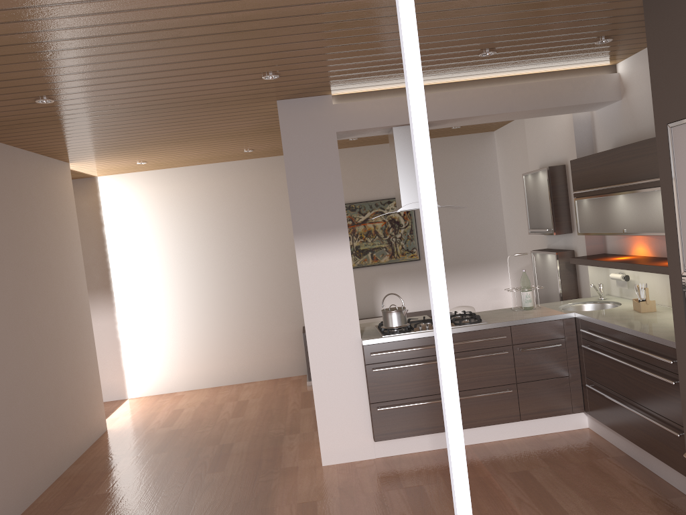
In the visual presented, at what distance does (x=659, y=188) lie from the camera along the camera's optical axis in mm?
3577

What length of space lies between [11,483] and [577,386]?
411 centimetres

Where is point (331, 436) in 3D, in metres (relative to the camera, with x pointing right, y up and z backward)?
(-0.08, -1.32, -4.41)

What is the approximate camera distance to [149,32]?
2.66 metres

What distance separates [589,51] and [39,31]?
330 cm

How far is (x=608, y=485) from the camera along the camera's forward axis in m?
3.58

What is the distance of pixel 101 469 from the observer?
4.90 meters

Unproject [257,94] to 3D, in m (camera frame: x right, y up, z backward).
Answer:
(-0.58, 1.11, -4.05)

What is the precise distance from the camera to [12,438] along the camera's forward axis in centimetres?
421

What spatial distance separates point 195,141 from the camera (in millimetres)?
5555

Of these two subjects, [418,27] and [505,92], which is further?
[505,92]

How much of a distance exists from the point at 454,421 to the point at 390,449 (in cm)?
368

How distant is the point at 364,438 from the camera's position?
4419 millimetres

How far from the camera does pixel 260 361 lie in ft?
23.9

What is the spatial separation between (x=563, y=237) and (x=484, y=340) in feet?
5.37

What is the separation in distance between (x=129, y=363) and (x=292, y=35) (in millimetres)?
5421

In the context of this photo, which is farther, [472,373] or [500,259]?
[500,259]

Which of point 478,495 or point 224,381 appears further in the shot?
point 224,381

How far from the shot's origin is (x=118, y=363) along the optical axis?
719 centimetres

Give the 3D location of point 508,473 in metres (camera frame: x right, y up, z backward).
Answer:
(1.09, -1.42, -3.91)

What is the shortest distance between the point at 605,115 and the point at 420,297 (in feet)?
10.9

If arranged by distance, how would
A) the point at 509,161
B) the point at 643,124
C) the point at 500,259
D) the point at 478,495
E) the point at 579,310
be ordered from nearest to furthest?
the point at 478,495
the point at 643,124
the point at 579,310
the point at 509,161
the point at 500,259

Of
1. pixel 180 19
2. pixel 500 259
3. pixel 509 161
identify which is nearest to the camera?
pixel 180 19
